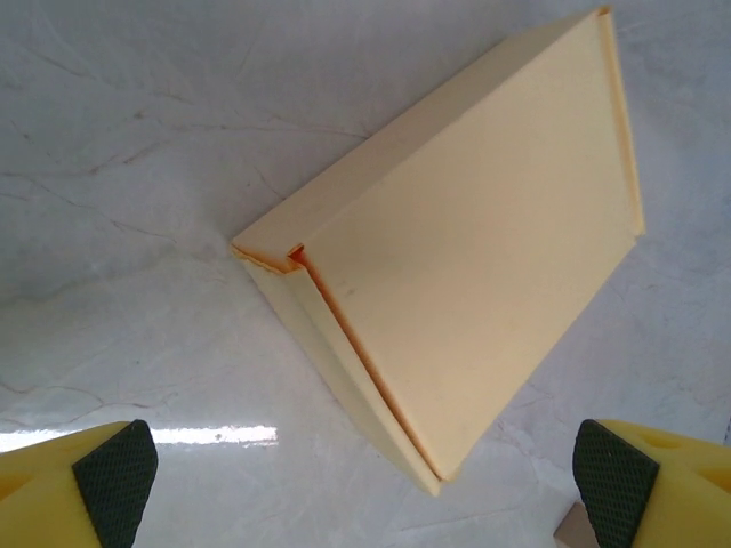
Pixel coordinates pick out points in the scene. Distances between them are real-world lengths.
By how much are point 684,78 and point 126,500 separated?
37.4cm

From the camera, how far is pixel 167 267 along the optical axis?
12.8cm

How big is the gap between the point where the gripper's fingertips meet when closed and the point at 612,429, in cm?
4.8

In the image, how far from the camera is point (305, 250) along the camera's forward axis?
0.106 metres

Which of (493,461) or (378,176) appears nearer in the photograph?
(378,176)

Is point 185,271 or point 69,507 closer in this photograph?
point 69,507

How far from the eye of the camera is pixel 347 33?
14.7cm

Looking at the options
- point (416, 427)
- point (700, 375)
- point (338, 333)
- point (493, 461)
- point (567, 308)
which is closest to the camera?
point (338, 333)

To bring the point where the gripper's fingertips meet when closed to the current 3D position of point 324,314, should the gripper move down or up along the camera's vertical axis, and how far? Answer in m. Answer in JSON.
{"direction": "up", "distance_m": 0.026}

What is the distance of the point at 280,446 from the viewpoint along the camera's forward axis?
0.526 ft

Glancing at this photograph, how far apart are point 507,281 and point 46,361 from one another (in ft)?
0.451

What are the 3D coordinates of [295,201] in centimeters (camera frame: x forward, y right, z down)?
(13.8, -2.0, -2.3)

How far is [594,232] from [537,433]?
0.139 metres

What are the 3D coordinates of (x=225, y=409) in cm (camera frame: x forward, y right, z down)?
(14.6, -4.4, 4.4)

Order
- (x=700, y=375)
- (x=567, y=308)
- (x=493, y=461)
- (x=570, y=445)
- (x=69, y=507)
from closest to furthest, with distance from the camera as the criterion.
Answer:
(x=69, y=507)
(x=567, y=308)
(x=493, y=461)
(x=570, y=445)
(x=700, y=375)

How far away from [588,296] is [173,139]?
0.543ft

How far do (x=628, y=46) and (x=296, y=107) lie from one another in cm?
21.3

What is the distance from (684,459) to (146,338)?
0.127 metres

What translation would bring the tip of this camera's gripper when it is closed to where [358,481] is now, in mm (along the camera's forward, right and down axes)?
(93, -1, 50)

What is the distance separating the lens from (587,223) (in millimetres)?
174

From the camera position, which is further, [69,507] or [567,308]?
[567,308]

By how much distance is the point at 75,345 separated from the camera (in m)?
0.118

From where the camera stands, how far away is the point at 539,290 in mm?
163

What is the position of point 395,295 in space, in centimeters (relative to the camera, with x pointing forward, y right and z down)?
(12.3, 1.0, 0.5)

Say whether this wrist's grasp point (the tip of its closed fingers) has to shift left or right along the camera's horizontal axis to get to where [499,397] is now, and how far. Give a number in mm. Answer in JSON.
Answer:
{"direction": "right", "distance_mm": 50}

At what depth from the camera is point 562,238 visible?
16.6 centimetres

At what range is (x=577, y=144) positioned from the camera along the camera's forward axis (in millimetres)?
160
